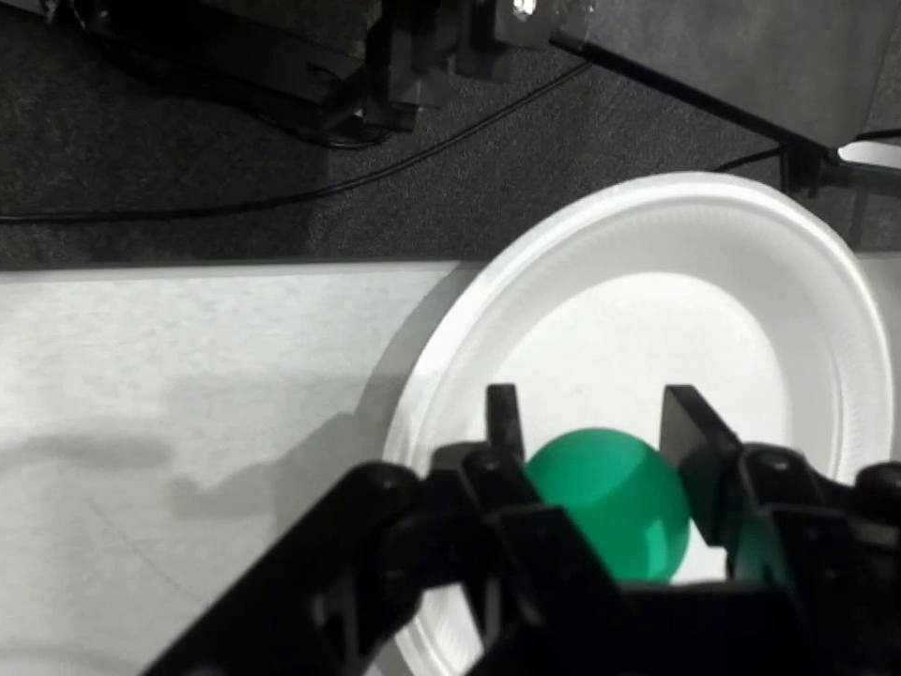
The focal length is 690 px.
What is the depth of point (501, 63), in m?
0.200
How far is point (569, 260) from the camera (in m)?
0.231
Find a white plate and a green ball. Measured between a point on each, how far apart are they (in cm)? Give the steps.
White plate: at (679, 283), depth: about 26.6 cm
Green ball: at (601, 475), depth: about 15.3 cm
Difference across the image: about 7.5 cm
Depth difference = 26.6 - 15.3 = 11.3 cm
Straight-line distance = sqrt(difference across the image^2 + depth difference^2) = sqrt(7.5^2 + 11.3^2) = 13.6 cm
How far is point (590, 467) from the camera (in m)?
0.155
